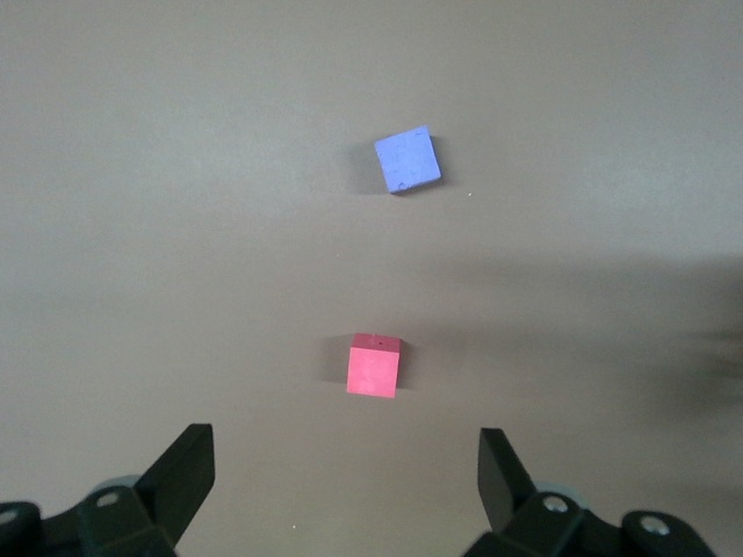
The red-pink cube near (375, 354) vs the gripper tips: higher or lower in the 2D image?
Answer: Higher.
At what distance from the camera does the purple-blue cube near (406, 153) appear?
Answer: 0.500 meters.
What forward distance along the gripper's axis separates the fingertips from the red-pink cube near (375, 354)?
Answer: 0.374 meters.
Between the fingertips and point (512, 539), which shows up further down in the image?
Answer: Point (512, 539).
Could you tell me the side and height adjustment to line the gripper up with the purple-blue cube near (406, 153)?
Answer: 0.045 meters right, 0.176 meters up.
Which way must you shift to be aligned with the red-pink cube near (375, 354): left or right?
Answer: Right.
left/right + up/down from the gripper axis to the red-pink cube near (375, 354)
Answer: 0.010 meters right, 0.056 meters down.
